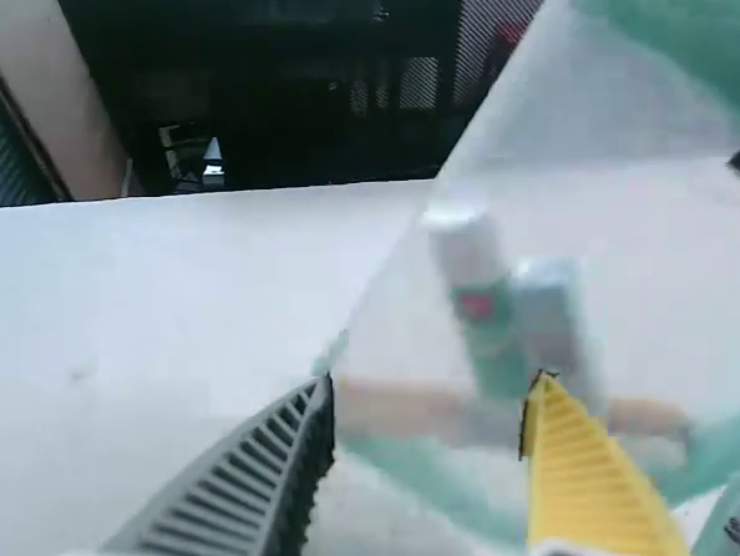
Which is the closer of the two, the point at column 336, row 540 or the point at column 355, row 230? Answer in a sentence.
The point at column 336, row 540 and the point at column 355, row 230 differ in depth, and the closer of them is the point at column 336, row 540.
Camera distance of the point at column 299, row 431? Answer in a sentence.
From where the picture was taken, the point at column 299, row 431 is about 10.8 centimetres away.
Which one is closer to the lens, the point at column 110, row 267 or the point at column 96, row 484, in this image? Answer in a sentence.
Between the point at column 110, row 267 and the point at column 96, row 484, the one more in the foreground is the point at column 96, row 484.
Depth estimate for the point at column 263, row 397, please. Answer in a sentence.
Judging by eye, the point at column 263, row 397 is 33.3 centimetres from the camera.
